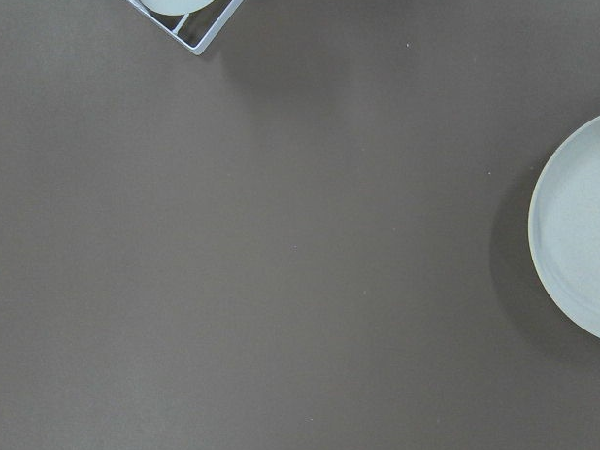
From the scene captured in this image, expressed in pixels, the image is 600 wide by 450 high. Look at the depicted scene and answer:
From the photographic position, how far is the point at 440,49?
1.310 ft

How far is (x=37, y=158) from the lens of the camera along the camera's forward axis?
41.8cm

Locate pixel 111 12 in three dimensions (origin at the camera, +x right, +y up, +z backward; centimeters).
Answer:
(-17.3, 19.5, -41.5)

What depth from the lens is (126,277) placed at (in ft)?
1.352

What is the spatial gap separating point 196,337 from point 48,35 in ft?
1.022

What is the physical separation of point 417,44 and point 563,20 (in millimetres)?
127

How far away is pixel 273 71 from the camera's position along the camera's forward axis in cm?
40.7

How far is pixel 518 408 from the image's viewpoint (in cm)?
39.2

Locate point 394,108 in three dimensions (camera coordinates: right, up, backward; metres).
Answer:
(0.084, 0.103, -0.401)

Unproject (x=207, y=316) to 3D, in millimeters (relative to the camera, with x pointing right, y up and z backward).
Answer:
(-84, -83, -408)

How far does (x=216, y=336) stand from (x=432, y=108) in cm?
28.0

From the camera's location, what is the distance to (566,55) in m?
0.394

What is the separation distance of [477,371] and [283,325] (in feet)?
0.574

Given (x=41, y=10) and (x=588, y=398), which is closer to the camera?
(x=588, y=398)

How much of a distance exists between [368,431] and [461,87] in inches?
12.34

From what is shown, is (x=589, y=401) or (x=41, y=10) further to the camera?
(x=41, y=10)

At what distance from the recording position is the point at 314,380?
1.319ft

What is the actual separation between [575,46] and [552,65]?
0.025m

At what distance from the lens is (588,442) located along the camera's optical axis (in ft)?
1.275

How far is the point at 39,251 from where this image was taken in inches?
16.41
